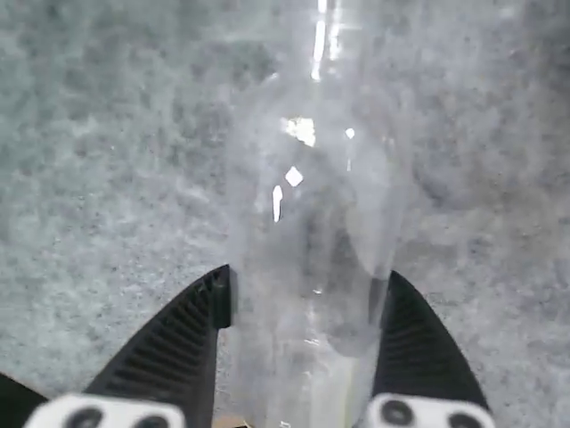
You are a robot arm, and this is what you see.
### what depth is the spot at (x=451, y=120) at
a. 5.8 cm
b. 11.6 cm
b

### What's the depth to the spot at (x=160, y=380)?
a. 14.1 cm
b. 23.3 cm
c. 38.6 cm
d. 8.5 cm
d

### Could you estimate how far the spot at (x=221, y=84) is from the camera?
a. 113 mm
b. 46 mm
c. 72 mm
a

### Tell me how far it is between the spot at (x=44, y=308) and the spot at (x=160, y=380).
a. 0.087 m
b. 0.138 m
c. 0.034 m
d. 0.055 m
a

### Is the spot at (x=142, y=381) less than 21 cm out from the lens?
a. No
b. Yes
b

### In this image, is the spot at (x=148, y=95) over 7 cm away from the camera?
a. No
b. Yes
b

